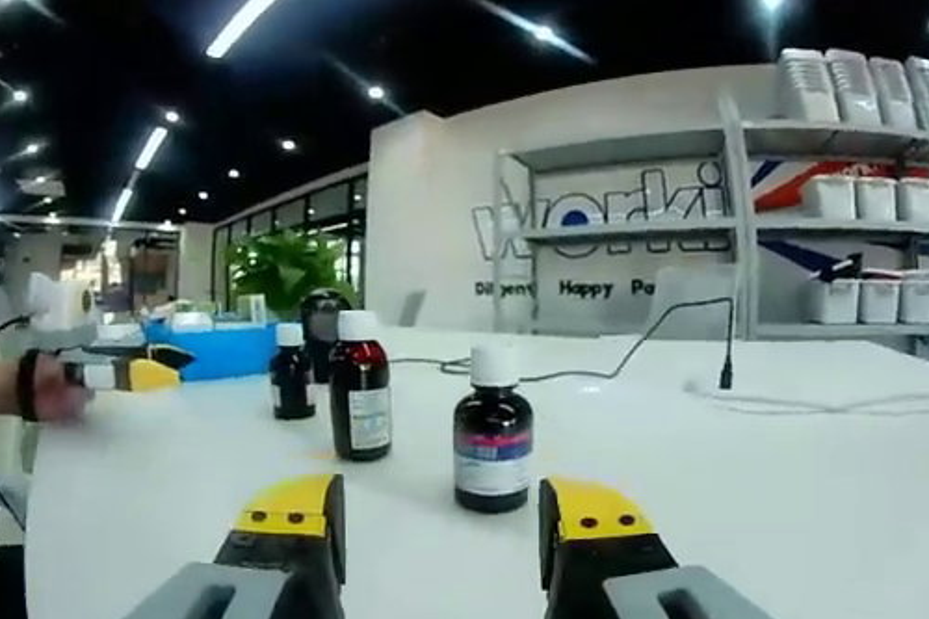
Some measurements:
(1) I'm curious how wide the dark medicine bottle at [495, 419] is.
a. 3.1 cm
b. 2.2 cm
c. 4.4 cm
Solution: c.
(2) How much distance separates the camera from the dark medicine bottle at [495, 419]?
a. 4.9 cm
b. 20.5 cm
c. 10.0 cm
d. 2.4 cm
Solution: b.
